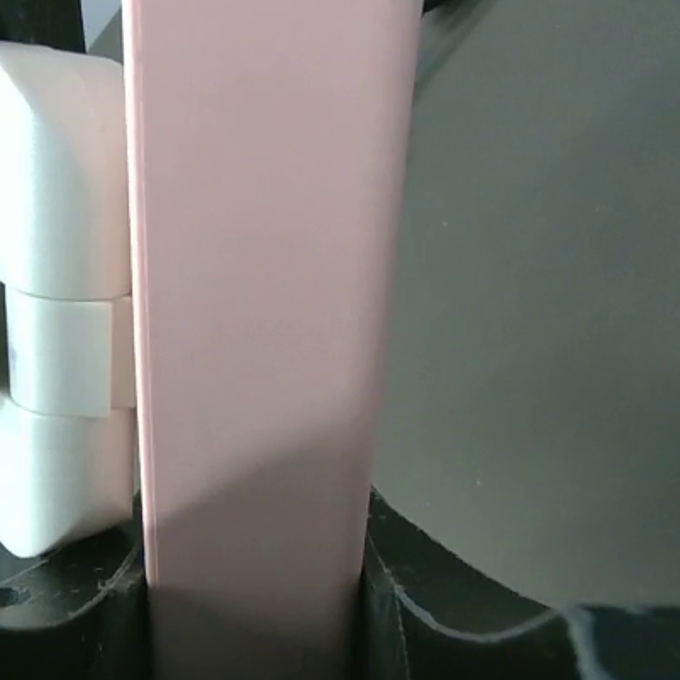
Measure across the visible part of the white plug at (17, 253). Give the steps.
Real span ≈ 6.4 cm
Edges: (12, 45), (25, 555)
Apparent span = sqrt((25 - 12)^2 + (555 - 45)^2) = 510 px
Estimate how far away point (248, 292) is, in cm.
6.9
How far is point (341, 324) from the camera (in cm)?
7.1
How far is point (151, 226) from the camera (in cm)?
6.7
